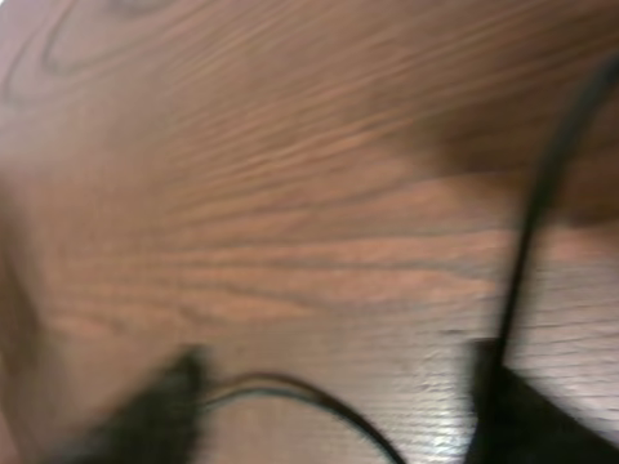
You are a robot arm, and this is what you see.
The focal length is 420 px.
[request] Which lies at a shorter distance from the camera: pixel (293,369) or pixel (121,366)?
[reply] Pixel (293,369).
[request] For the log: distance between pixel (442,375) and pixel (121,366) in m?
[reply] Around 0.238 m.
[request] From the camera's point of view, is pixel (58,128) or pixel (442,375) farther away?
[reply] Pixel (58,128).
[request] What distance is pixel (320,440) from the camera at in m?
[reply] Around 0.212 m.
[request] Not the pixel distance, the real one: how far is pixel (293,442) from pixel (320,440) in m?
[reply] Around 0.018 m.
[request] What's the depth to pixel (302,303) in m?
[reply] Around 0.219 m.
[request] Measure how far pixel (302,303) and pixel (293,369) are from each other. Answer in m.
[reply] Around 0.036 m.
